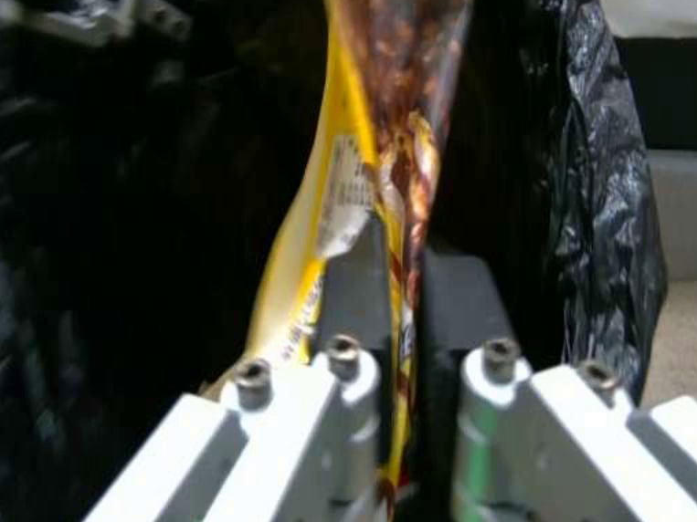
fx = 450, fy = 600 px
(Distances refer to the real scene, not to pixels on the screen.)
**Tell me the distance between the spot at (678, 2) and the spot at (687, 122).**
0.117 m.

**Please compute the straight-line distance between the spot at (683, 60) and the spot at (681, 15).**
0.043 m.

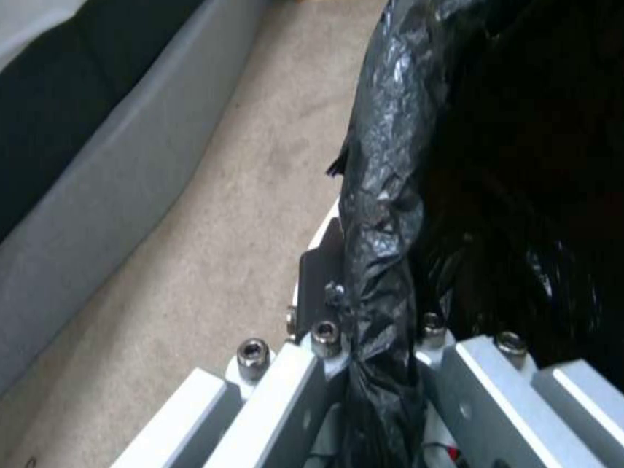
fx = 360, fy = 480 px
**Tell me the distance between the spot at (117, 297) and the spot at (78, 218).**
0.125 m.

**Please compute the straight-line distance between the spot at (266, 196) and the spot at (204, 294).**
0.188 m.

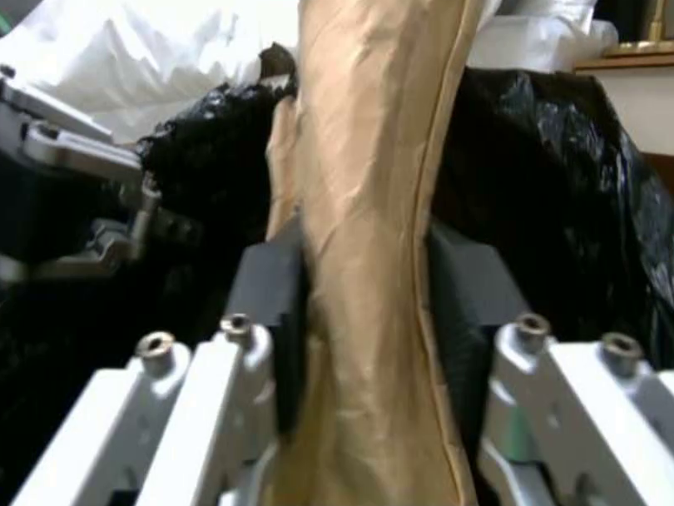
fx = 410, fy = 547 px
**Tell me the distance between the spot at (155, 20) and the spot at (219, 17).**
0.100 m.

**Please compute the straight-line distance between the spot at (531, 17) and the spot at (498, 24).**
0.137 m.

